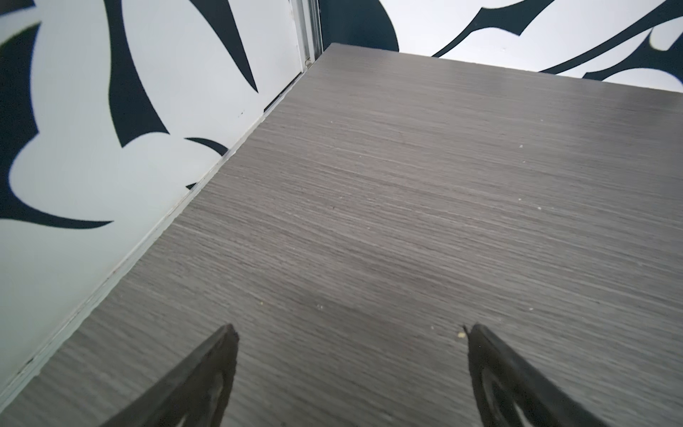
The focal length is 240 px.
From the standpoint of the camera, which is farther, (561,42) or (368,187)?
(561,42)

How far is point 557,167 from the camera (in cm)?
22.3

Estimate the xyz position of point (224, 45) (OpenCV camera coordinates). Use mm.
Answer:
(-152, -180, 289)

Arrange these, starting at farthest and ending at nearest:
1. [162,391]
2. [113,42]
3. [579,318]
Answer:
[113,42], [579,318], [162,391]

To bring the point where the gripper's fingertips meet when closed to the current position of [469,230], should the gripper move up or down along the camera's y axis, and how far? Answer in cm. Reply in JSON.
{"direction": "up", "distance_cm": 3.1}

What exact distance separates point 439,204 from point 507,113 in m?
0.16

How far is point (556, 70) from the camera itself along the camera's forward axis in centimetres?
34.8

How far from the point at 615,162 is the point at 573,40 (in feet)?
0.66

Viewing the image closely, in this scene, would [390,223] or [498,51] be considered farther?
[498,51]

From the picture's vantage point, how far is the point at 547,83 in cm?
31.0

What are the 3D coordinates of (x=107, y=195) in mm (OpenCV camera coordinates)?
(-216, -7, 213)

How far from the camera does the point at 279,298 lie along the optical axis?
0.16 meters

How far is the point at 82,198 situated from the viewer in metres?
0.20

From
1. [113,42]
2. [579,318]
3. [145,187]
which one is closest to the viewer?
[579,318]

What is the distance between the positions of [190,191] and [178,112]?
83mm

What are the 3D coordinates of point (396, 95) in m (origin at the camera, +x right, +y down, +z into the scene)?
(0.060, -0.130, 0.307)

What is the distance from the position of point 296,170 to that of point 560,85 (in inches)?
13.68

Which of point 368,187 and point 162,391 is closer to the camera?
point 162,391

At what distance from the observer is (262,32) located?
340 mm

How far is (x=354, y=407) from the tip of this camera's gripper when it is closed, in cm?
6.1

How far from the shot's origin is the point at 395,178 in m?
0.22

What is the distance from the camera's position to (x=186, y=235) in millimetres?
195

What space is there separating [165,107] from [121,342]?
20.1 cm

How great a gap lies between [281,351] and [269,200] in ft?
0.38

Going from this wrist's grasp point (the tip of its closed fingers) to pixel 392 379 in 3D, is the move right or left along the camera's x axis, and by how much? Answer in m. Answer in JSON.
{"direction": "right", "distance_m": 0.025}

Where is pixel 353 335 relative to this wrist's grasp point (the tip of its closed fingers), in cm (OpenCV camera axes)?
(0.3, 2.5, 5.3)

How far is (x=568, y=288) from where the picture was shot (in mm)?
159
